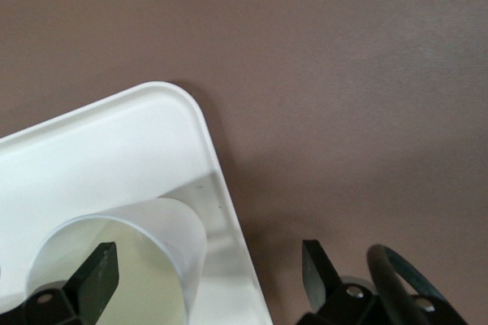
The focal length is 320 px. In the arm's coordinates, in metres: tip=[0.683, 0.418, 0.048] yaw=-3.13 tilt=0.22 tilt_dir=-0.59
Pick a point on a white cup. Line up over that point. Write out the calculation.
White cup: pixel (158, 235)
Going straight down, the gripper lands at: (226, 220)
Offset right in the picture ≈ -0.019 m
Offset up in the picture ≈ 0.011 m (measured in the arm's xy plane; from this camera angle, the point appears below the landing spot)
Picture right, in the arm's axes = (cos(yaw), sin(yaw)) = (cos(-3.13), sin(-3.13)) = (-1.000, -0.012)
Picture up, in the arm's axes = (-sin(yaw), cos(yaw)) = (0.012, -1.000)
Move = offset right × picture right + offset up × picture up = -0.019 × (-1.000, -0.012) + 0.011 × (0.012, -1.000) = (0.019, -0.011) m
Target = tip + move = (0.683, 0.418) + (0.019, -0.011) = (0.702, 0.407) m
Distance to move = √(0.019² + (-0.011)²) = 0.022 m
Lined up before moving (within 0.02 m)? 0.022 ≥ 0.02, so no
